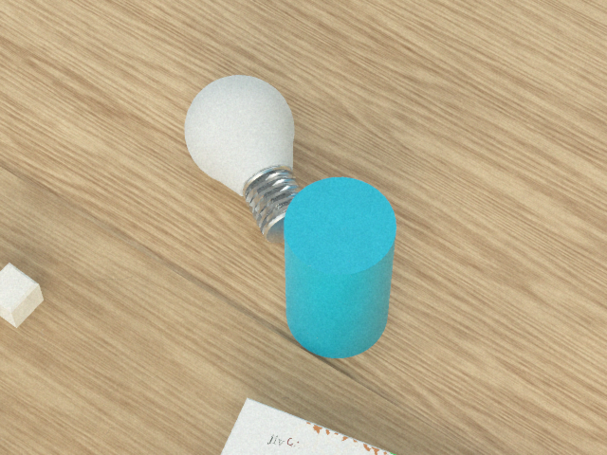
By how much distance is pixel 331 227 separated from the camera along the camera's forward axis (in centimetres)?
66.3

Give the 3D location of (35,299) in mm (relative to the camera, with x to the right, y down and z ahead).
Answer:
(-119, 32, 725)

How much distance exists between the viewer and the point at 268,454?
0.673 metres

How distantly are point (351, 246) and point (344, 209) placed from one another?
1.8 cm

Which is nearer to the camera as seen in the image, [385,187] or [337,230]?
[337,230]

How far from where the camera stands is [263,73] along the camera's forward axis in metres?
0.798

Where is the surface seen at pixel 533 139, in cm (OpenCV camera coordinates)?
(11.0, -4.2, 77.9)

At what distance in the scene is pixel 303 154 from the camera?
2.543 feet

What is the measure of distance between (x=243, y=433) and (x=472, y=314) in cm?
12.5

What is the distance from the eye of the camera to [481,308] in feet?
2.409

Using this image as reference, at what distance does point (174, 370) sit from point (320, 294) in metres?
0.086

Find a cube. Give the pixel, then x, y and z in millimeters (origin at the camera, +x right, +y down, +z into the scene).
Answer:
[17, 295], at (-126, 30, 715)

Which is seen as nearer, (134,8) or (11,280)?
(11,280)

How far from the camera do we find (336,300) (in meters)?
0.673

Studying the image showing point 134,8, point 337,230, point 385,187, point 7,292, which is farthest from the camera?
point 134,8

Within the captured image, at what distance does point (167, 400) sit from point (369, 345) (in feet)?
0.303

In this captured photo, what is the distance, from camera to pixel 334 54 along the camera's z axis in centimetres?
80.4

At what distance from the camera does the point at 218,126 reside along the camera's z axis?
2.387ft
